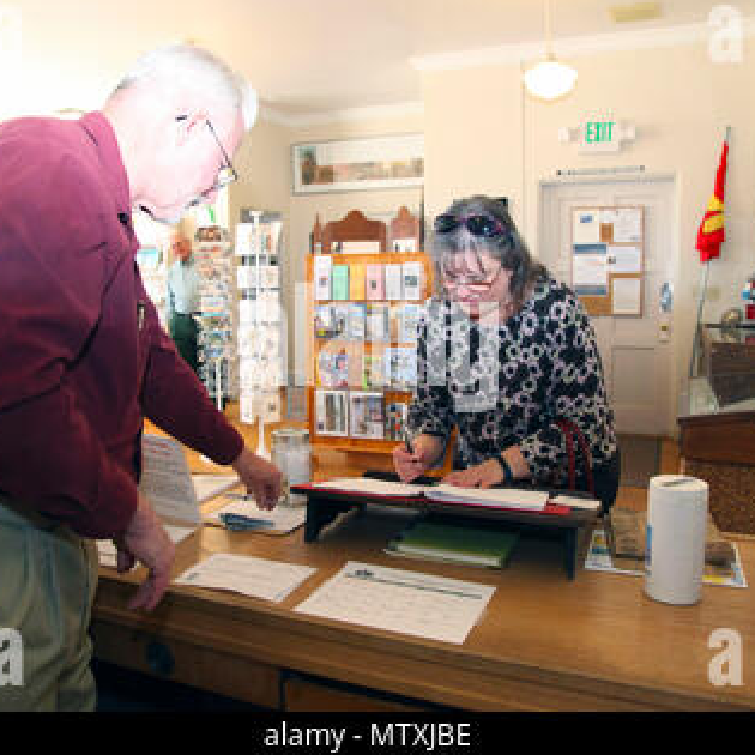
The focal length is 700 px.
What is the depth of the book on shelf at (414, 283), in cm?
468.0
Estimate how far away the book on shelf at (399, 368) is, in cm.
478.5
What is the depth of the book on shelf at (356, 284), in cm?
482.0
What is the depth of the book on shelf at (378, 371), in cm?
485.5
